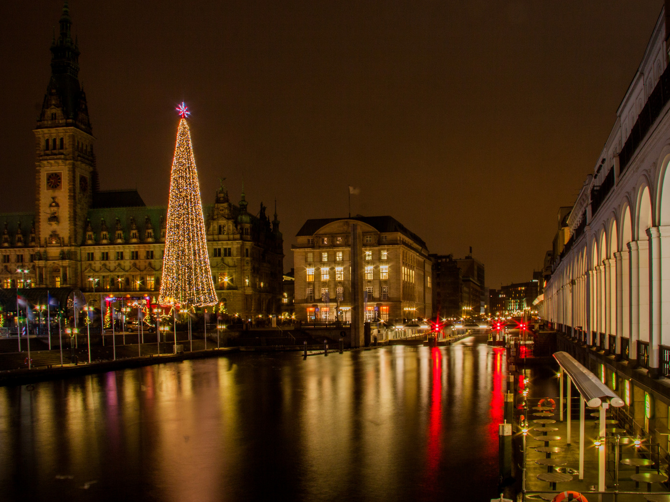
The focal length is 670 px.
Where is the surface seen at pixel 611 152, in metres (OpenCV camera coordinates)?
(14.64, -5.21, 34.95)

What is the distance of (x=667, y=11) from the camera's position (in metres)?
16.9

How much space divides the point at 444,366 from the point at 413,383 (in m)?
13.5

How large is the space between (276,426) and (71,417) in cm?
925

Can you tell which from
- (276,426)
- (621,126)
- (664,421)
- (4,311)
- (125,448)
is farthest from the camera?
(4,311)

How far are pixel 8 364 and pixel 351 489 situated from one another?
40.5 metres

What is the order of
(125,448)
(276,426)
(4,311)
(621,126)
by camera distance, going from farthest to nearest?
(4,311) > (621,126) > (276,426) > (125,448)

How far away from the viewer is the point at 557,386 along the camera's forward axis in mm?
35458

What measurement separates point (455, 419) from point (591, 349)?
28.6ft

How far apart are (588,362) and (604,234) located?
22.2ft

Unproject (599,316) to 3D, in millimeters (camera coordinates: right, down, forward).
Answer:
(12481, 3089, 31279)

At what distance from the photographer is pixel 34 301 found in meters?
68.8

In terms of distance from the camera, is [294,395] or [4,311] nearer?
[294,395]

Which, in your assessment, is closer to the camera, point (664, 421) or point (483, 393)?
point (664, 421)

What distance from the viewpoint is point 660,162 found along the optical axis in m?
16.6

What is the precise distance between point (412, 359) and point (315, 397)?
29.5 m

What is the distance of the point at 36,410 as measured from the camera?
30366 millimetres

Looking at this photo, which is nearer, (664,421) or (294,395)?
(664,421)

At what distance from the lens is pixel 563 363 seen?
1640 cm

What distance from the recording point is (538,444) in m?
19.2

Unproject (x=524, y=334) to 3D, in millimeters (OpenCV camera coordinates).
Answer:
(18309, 8045, 64283)

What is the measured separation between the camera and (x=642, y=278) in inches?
807

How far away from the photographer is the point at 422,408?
96.0 feet
